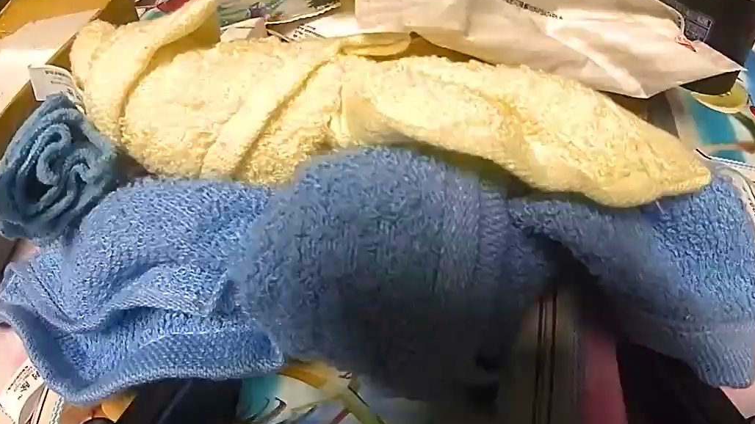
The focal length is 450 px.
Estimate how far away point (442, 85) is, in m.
0.089
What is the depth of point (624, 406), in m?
0.102
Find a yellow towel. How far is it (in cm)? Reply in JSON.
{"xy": [192, 103], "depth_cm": 9.2}
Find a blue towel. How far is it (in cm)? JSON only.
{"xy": [392, 265], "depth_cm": 7.6}
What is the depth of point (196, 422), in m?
0.082
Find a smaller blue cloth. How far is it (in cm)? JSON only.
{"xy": [57, 166], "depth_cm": 9.0}
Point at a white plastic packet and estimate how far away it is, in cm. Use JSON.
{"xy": [498, 0], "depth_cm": 11.5}
